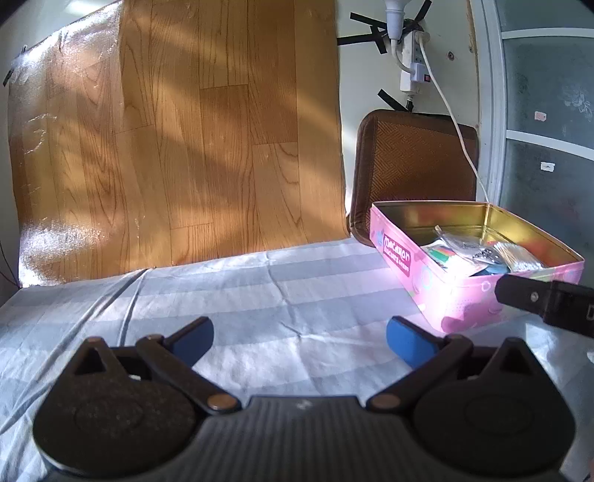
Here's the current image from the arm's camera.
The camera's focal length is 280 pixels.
> Depth to the spot at pixel (298,288), please.
376 mm
> the camera and the spot at pixel (460,87) less than 1000 mm apart?
Yes
> The spot at pixel (307,217) is how far from the camera?
568 mm
> Give the depth of the spot at pixel (131,127) relative to the camera.
398 mm
